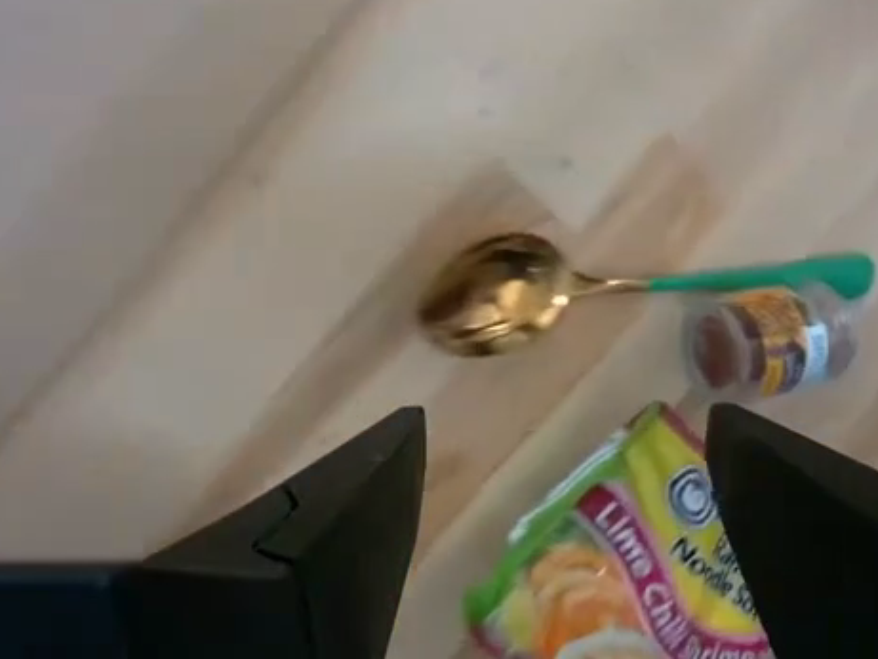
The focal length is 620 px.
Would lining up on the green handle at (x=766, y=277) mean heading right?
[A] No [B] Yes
[B]
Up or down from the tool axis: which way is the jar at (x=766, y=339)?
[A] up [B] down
[B]
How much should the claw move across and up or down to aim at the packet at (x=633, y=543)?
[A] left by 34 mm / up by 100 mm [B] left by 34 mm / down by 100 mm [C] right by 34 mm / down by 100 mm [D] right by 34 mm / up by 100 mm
[C]
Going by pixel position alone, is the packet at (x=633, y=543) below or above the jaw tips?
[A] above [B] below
[B]
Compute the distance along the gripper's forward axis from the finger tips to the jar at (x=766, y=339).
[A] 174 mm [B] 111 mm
[B]
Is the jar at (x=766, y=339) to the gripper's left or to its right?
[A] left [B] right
[B]
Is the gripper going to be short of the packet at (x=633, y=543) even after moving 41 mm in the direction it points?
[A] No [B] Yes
[B]
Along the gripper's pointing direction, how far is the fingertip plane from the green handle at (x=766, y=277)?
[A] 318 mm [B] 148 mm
[B]
